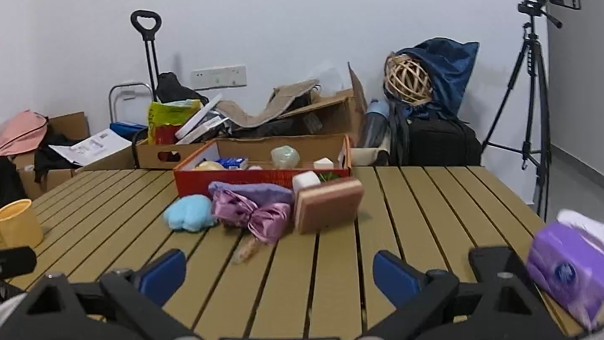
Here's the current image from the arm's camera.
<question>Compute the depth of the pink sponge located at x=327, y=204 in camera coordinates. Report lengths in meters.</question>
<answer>Approximately 0.430 meters</answer>
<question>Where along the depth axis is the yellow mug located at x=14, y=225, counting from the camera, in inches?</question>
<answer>Approximately 15.7 inches</answer>
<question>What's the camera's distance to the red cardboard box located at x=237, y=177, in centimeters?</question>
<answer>Approximately 53.7 centimeters</answer>
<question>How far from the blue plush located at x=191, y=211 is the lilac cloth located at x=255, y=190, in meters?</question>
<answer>Approximately 0.109 meters</answer>
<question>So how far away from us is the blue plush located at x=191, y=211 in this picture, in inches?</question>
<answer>Approximately 18.9 inches</answer>
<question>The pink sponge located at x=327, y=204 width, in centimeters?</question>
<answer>Approximately 10.1 centimeters</answer>
